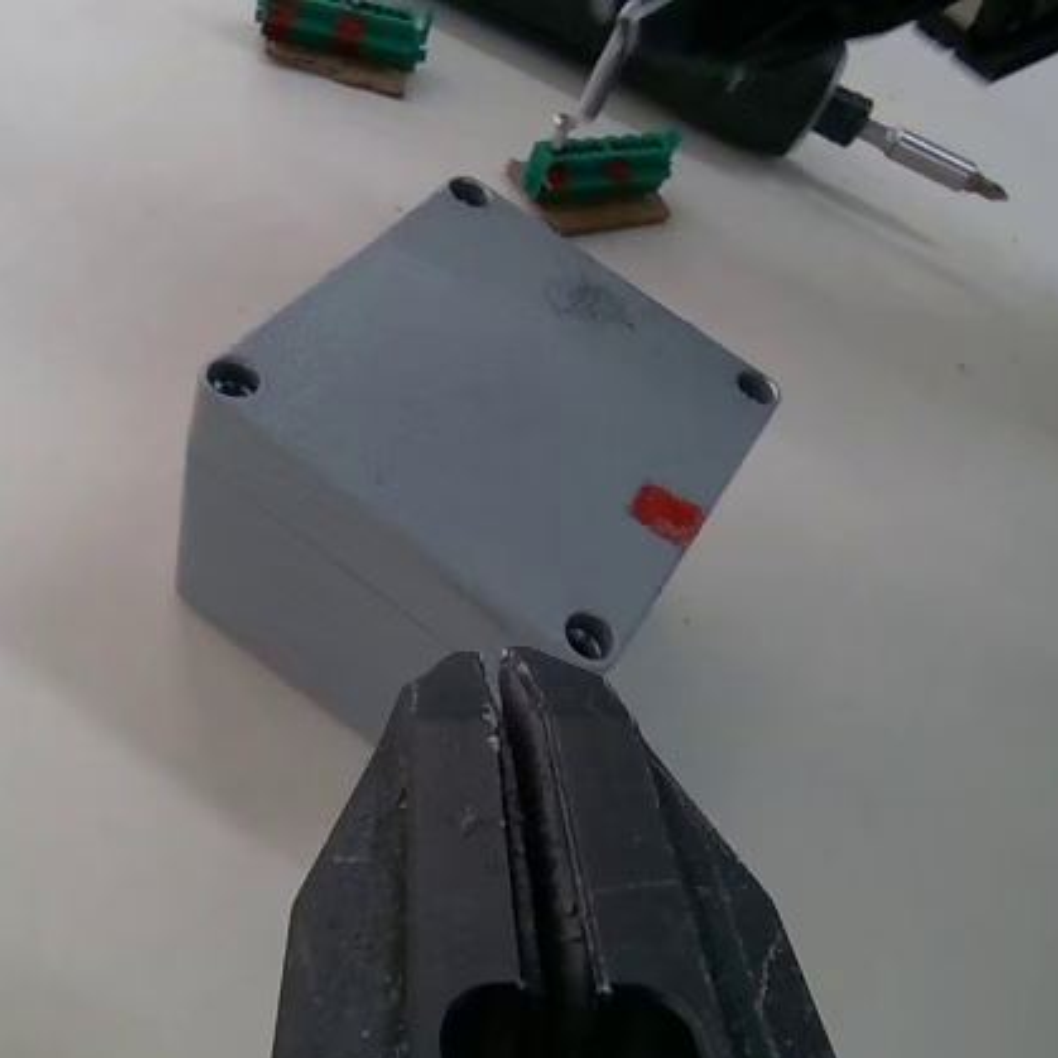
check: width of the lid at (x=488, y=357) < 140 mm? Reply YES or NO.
YES

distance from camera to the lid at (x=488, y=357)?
157 mm

